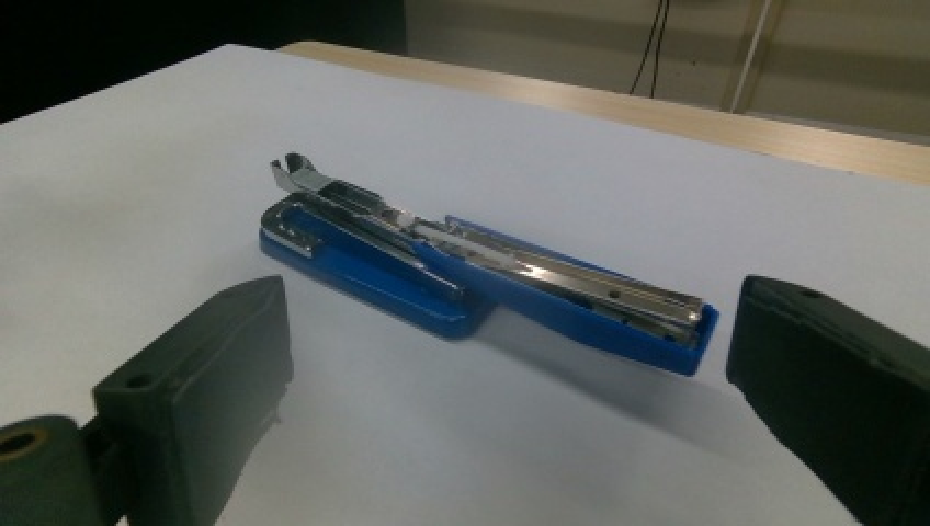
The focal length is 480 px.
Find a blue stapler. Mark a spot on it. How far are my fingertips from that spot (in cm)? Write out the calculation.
Where the fingertips would meet: at (501, 290), depth ≈ 11.2 cm
Blue stapler: at (435, 270), depth ≈ 20.0 cm
Ahead = object depth - fingertip depth = 20.0 - 11.2 = 8.8 cm
Right of the fingertips ≈ -2.1 cm
Down from the fingertips ≈ -0.3 cm
Straight-line distance = √(ahead² + right² + down²) = √(8.8² + (-2.1)² + (-0.3)²) = 9.1 cm
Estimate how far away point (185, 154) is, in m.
0.340
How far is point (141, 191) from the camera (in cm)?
30.5
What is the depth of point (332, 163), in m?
0.318
